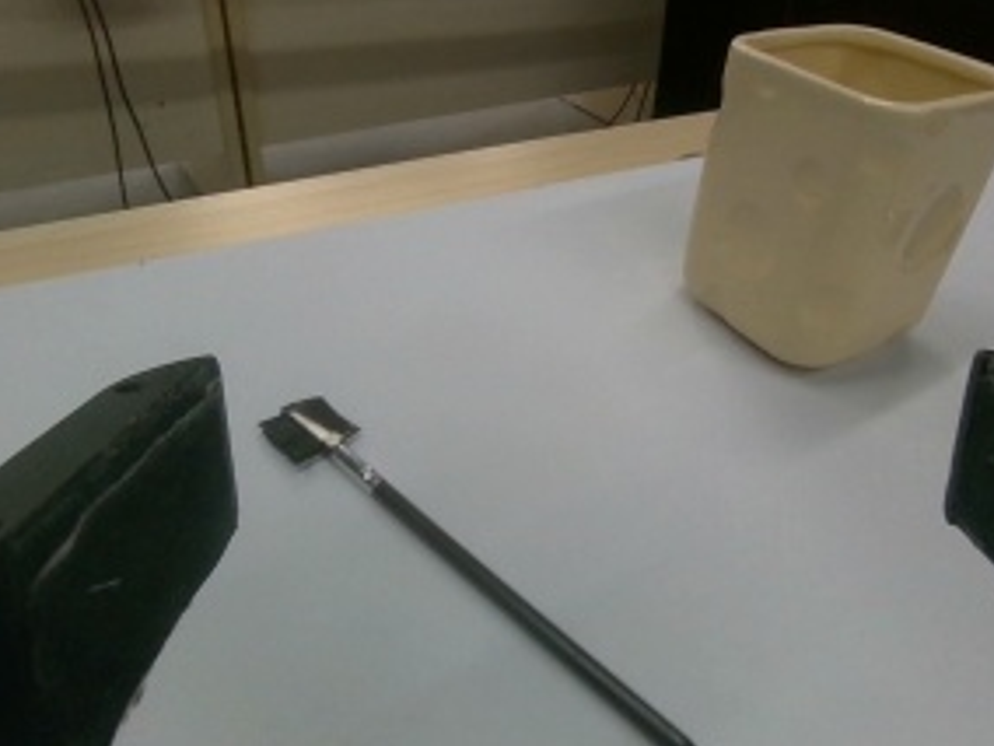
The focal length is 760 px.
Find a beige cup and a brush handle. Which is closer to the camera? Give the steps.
Beige cup: at (866, 117), depth ≈ 23.3 cm
Brush handle: at (547, 635), depth ≈ 19.6 cm
Depths: 19.6 < 23.3
Answer: brush handle
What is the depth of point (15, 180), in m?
1.24
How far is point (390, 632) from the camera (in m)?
0.20
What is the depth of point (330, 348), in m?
0.29
